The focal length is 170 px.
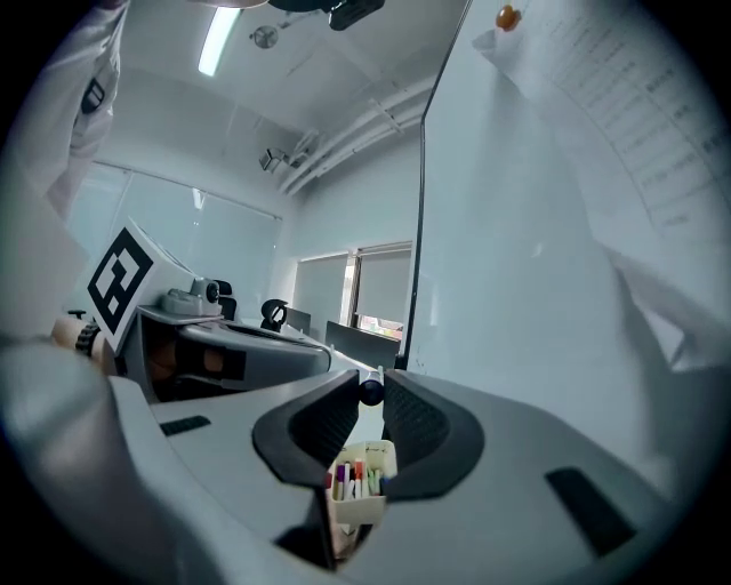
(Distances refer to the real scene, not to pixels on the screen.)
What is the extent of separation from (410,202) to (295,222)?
6.642 feet

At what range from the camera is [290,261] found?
2582 millimetres

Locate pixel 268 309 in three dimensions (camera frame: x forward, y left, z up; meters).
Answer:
(0.958, 0.610, -0.126)

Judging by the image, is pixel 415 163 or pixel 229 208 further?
pixel 229 208

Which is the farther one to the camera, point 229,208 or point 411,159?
point 229,208

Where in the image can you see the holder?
[362, 483]

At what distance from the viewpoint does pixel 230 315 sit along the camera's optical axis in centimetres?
185.1

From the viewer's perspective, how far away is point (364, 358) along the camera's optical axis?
1.224 meters

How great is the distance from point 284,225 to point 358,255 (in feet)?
5.057

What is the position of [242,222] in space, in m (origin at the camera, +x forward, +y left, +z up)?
(2.015, 1.772, 0.920)

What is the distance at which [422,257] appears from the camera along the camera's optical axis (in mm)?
281

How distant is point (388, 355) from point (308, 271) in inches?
66.86

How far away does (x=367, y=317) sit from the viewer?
1.641m

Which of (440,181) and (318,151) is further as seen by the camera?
(318,151)

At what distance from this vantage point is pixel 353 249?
68.52 inches

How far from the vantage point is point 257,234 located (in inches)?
86.20

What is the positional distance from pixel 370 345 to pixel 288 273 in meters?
1.967

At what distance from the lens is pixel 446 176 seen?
0.217m
